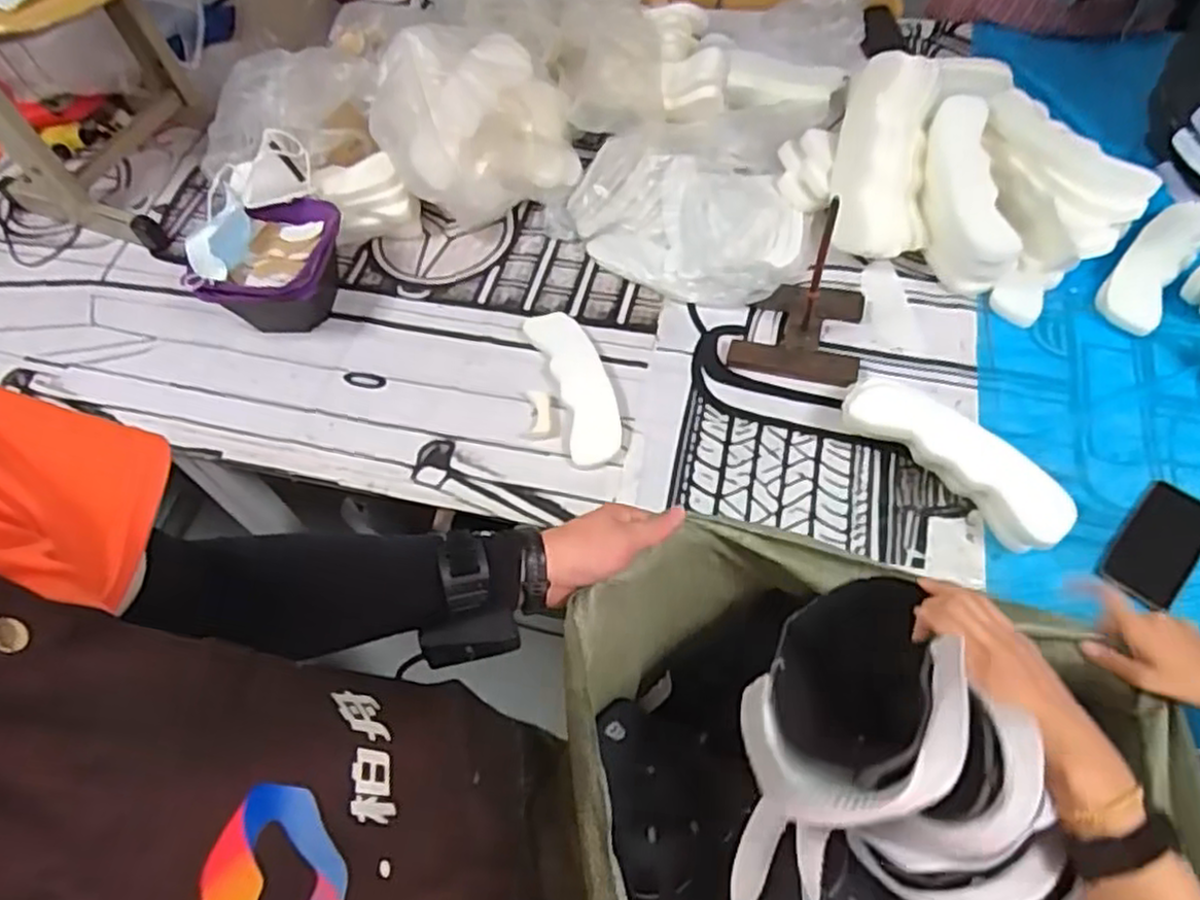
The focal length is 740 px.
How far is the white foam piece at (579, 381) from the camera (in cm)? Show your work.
Edge pixels: (551, 313), (607, 463)
Real size ≈ 21.5 cm
Size in pixels = √((607 - 551)² + (463 - 313)²) = 160 px
Depth = focal length · real size / size in pixels = 740 · 21.5 / 160 = 99.4 cm
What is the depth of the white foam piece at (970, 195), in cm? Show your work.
Edge pixels: (941, 103), (988, 291)
Real size ≈ 26.9 cm
Size in pixels = √((988 - 941)² + (291 - 103)²) = 194 px
Depth = focal length · real size / size in pixels = 740 · 26.9 / 194 = 102.6 cm
